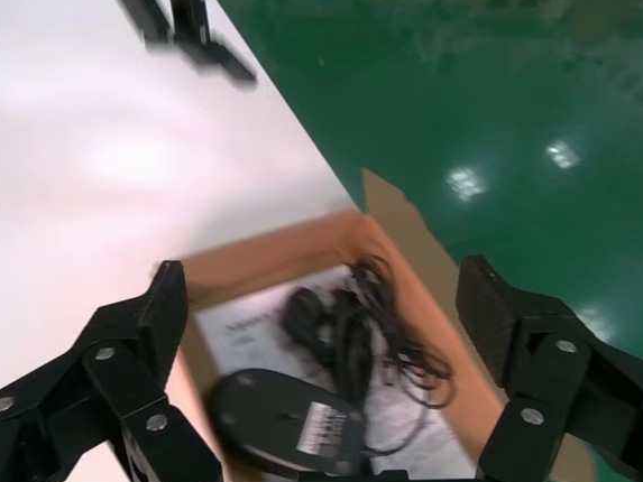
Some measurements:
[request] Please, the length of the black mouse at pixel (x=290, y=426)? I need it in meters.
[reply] 0.103 m
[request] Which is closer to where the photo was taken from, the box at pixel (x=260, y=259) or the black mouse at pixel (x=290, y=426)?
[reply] The black mouse
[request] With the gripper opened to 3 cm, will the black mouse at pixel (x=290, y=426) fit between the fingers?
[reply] No
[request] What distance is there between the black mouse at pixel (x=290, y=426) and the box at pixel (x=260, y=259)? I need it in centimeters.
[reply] 12.6 cm
